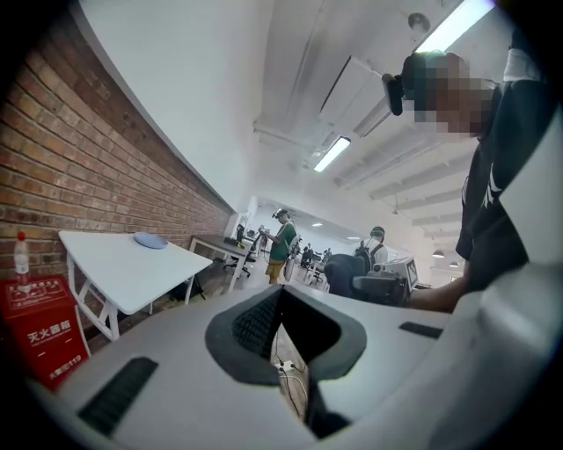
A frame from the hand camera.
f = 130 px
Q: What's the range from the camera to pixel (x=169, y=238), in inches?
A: I'd say 46.0 inches.
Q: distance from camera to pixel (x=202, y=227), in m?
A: Its depth is about 2.008 metres.
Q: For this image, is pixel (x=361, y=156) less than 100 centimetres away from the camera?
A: nope
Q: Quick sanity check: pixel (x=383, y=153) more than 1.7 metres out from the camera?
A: yep
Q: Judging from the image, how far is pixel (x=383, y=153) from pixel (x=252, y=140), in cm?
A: ~268.1 centimetres
